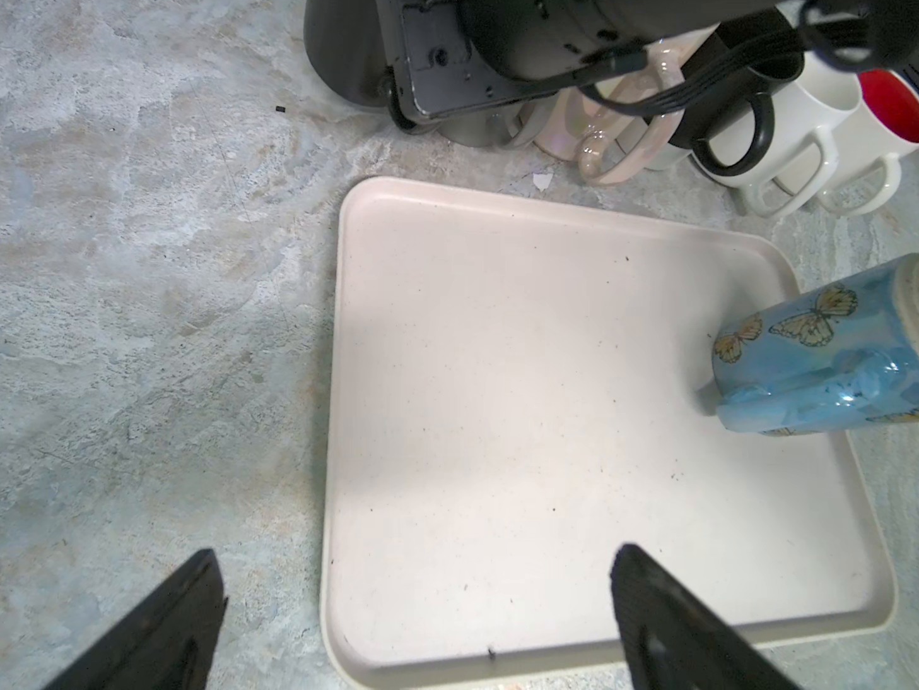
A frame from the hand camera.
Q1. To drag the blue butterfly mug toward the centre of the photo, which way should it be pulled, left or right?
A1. left

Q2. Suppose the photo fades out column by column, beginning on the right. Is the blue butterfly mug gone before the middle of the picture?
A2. yes

